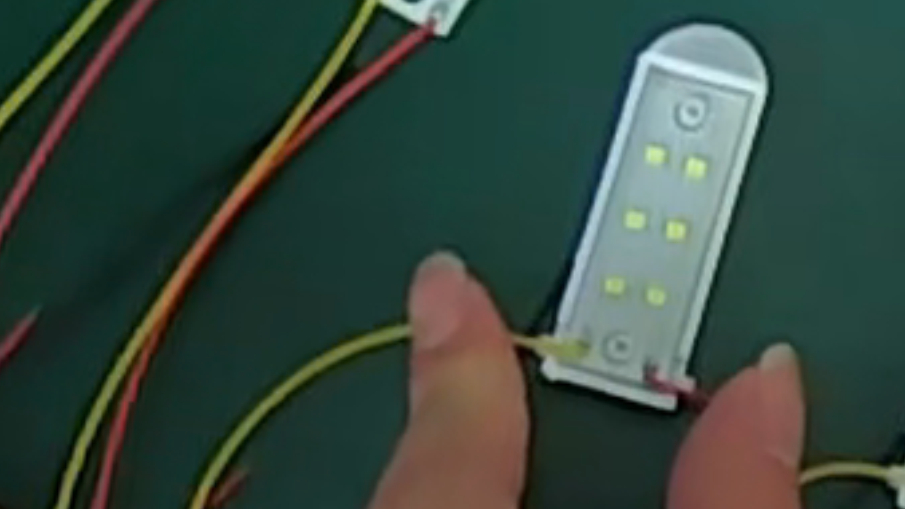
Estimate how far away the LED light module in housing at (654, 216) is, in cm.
28.9
